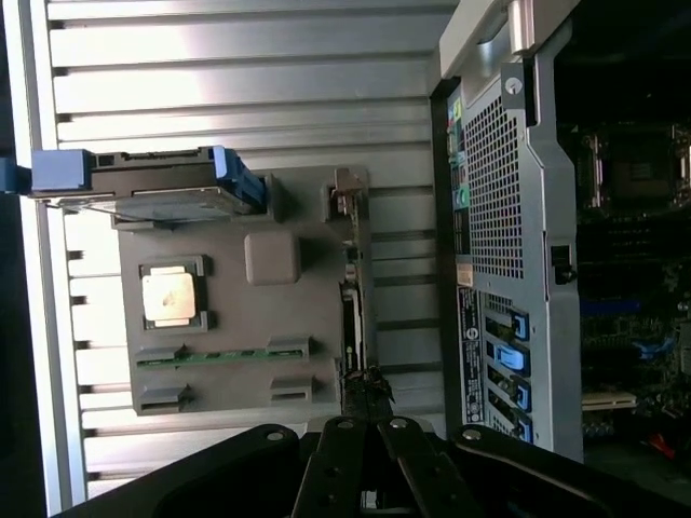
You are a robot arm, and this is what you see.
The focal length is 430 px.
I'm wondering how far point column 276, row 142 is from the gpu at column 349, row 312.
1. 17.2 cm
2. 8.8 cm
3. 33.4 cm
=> 1
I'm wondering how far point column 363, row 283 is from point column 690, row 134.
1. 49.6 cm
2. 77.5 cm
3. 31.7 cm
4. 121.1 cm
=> 3
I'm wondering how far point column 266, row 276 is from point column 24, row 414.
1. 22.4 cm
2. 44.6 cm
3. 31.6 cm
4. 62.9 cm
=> 3
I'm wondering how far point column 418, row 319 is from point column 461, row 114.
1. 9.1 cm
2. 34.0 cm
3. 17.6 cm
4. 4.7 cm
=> 3
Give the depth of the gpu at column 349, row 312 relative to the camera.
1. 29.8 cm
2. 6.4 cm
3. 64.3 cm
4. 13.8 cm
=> 1
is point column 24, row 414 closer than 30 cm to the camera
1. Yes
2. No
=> 2
